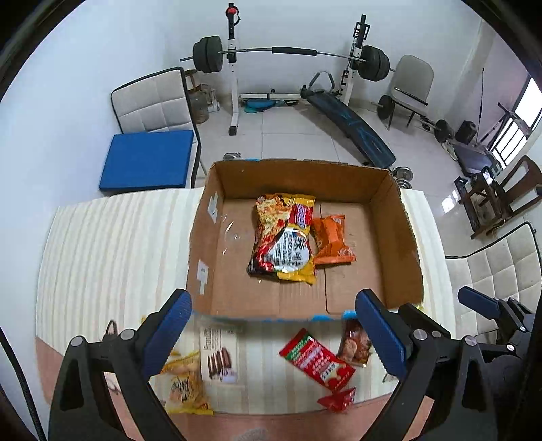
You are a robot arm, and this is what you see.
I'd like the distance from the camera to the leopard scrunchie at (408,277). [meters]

I can't find the leopard scrunchie in this picture.

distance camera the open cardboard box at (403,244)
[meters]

Looks like 0.294 m.

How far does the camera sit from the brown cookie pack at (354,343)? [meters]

0.304 m from the camera.

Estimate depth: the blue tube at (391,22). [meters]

There isn't a blue tube in this view.

